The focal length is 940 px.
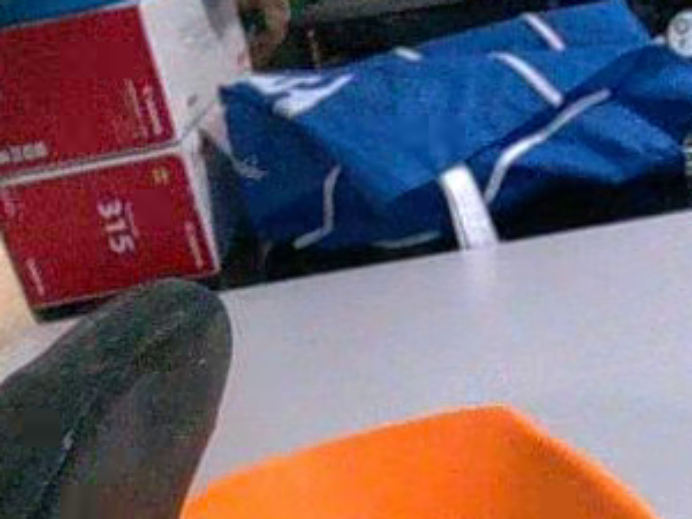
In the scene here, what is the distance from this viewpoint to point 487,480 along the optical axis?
0.337 m

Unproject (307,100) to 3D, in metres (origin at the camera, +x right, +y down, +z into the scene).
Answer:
(-0.025, -0.115, 0.691)

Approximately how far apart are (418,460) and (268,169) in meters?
0.412

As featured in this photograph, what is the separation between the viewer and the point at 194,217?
2.381 ft

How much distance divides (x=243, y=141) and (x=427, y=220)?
0.160 meters

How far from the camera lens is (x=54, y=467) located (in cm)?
6.8

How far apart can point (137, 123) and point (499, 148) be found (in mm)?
262

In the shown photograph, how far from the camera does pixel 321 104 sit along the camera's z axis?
0.685 metres

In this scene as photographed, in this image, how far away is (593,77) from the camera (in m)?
0.689

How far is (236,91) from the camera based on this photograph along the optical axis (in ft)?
2.371

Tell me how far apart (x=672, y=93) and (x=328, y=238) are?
291mm

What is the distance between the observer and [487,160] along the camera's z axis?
2.170 ft

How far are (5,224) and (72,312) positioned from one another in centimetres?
8.1

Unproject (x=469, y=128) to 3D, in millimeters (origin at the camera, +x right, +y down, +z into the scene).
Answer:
(89, -93, 665)

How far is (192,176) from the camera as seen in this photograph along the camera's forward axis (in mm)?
719

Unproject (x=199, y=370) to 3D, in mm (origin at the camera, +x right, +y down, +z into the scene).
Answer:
(-14, 11, 95)

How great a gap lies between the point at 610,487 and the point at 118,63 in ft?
1.663

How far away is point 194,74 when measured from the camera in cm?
77.9
